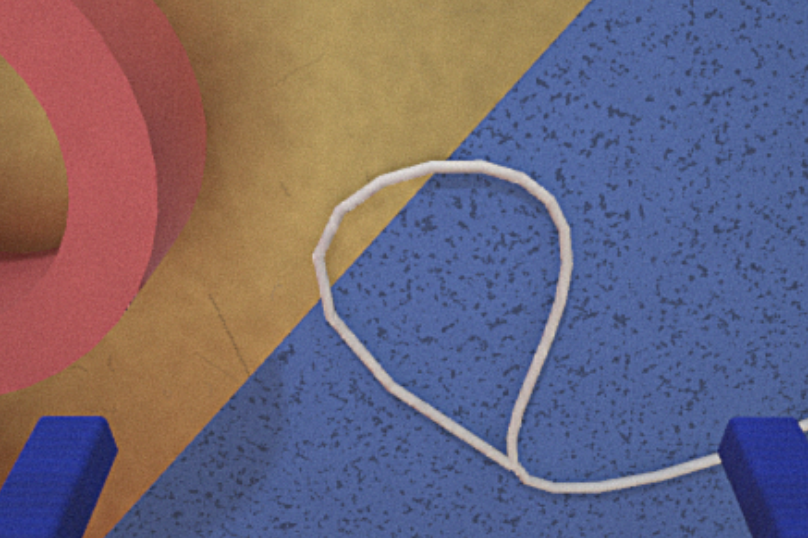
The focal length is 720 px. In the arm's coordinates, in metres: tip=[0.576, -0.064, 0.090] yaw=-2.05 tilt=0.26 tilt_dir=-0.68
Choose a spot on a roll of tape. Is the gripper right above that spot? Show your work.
Roll of tape: at (98, 104)
Spot straight below the gripper: (399, 228)
Offset right in the picture ≈ -0.064 m
Offset up in the picture ≈ 0.047 m
Picture right, in the arm's axes = (cos(yaw), sin(yaw)) = (cos(-2.05), sin(-2.05)) = (-0.461, -0.887)
Picture up, in the arm's axes = (-sin(yaw), cos(yaw)) = (0.887, -0.461)
Move = offset right * picture right + offset up * picture up = -0.064 * (-0.461, -0.887) + 0.047 * (0.887, -0.461) = (0.071, 0.035) m
New position = tip + move = (0.576, -0.064) + (0.071, 0.035) = (0.647, -0.029) m
Distance to move = sqrt(0.071^2 + 0.035^2) = 0.079 m
Lined up (within 0.02 m)? 0.079 >= 0.02, so no
